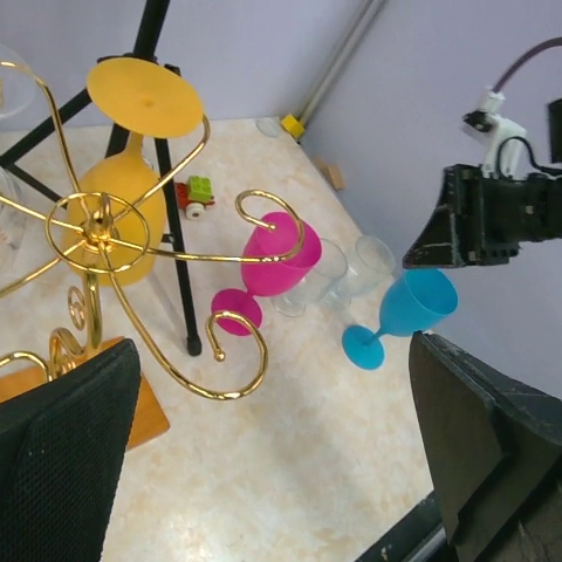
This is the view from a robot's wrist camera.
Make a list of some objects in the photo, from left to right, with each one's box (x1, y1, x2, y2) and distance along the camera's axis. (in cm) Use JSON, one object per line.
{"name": "green red toy car", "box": [174, 176, 215, 220], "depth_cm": 73.8}
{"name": "pink plastic goblet", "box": [211, 212, 322, 336], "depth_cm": 59.1}
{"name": "clear wine glass", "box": [272, 238, 348, 317], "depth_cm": 69.2}
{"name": "brown wooden block", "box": [313, 157, 345, 191], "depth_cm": 102.3}
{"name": "clear wine glass", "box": [324, 235, 396, 311], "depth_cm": 72.4}
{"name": "blue plastic goblet", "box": [342, 269, 459, 370], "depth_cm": 68.2}

